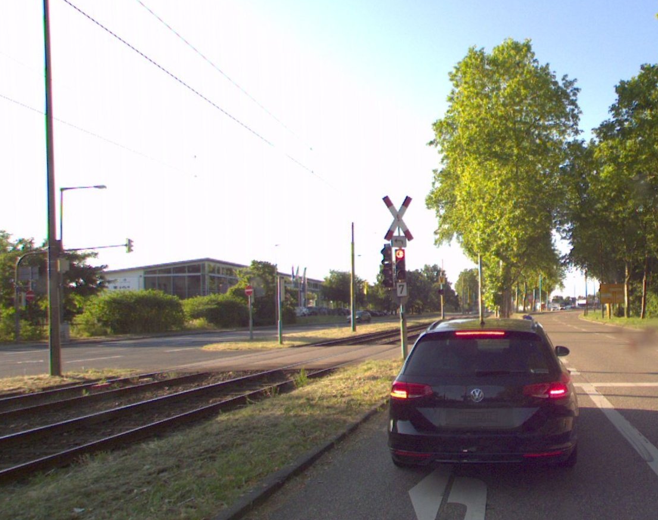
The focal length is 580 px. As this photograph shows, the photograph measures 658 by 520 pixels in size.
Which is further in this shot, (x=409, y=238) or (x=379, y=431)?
(x=409, y=238)

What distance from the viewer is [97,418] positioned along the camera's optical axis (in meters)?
10.2

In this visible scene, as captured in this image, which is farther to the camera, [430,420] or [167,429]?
[167,429]

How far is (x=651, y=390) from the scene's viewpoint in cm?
937

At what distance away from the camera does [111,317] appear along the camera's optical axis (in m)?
52.6

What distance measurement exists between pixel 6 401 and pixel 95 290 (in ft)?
117

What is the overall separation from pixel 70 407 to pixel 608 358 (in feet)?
44.4

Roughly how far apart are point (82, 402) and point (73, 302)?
39.0 metres

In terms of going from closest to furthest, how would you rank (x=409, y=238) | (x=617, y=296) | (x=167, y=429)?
(x=167, y=429)
(x=409, y=238)
(x=617, y=296)

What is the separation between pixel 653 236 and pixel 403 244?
4279 cm

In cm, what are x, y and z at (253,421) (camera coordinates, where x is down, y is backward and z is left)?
(212, -815, 89)

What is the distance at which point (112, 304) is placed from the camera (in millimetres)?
53361

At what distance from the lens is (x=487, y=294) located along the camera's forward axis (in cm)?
3986

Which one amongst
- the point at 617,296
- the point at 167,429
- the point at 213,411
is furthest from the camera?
the point at 617,296

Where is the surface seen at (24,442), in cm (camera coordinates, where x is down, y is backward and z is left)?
(240, -890, 374)

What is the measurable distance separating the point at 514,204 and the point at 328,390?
1006 inches

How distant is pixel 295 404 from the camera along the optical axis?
897 centimetres

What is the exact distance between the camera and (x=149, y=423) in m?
10.1

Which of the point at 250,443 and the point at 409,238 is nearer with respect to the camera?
the point at 250,443

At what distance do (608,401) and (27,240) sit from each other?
43666 mm

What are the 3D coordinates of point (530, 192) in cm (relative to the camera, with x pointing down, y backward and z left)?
(-417, -3343, -1212)

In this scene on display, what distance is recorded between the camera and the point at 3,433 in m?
9.93

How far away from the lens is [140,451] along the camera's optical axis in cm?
699
